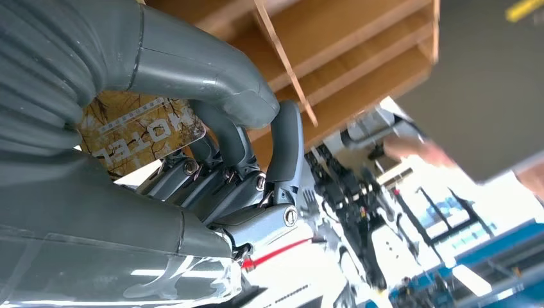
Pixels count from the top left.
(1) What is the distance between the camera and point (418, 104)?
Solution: 0.315 meters
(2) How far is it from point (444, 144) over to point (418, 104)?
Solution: 0.060 meters
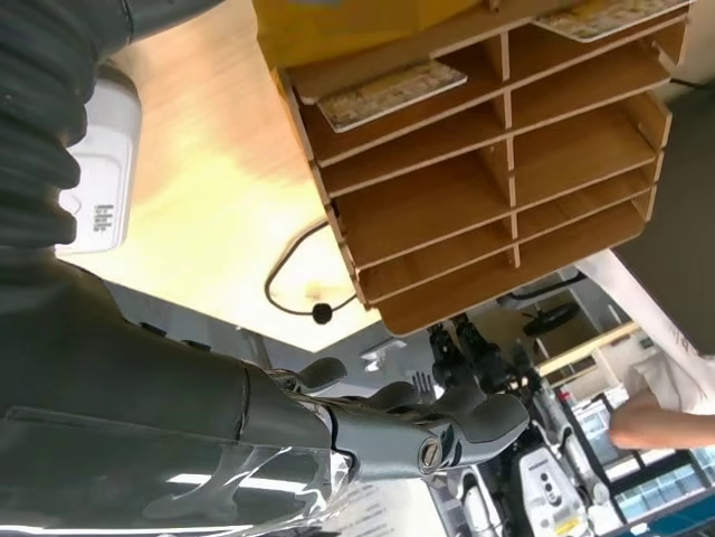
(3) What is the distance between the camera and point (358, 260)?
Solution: 0.281 meters
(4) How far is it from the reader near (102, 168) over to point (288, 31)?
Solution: 0.121 meters
